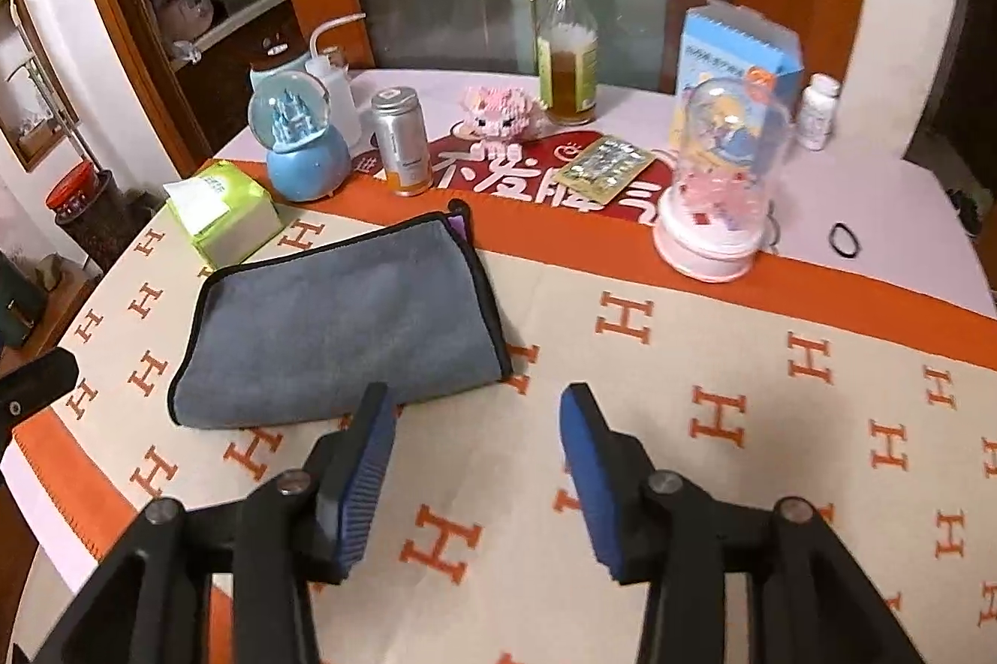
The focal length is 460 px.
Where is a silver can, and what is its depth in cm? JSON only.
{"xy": [398, 115], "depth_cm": 43.3}
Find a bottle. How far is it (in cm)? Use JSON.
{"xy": [569, 27], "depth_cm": 47.2}
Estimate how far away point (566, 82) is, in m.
0.513
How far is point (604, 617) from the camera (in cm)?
22.4
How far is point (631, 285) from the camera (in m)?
0.392
